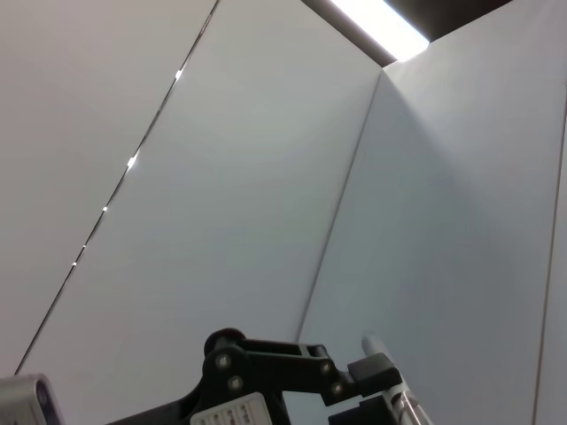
Next: pixel (237, 86) or pixel (74, 306), which is closer to the camera?
Answer: Pretty sure it's pixel (74, 306).
what is distance of pixel (10, 199) to the camera
Answer: 72.4 cm from the camera.
depth of pixel (58, 164)
Answer: The camera is 77.3 cm from pixel (58, 164).
Seen from the camera, which is farther off, pixel (322, 214) or pixel (92, 312)?
Answer: Pixel (322, 214), I'd say.
